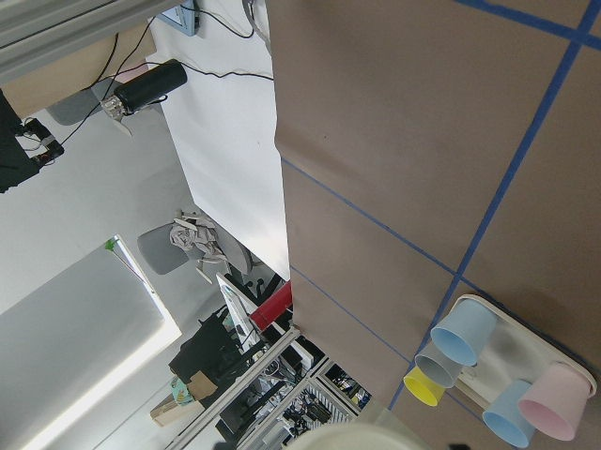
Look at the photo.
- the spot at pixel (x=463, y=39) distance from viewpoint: 18 in.
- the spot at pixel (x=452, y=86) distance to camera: 19 in.
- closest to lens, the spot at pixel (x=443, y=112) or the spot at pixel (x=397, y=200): The spot at pixel (x=443, y=112).
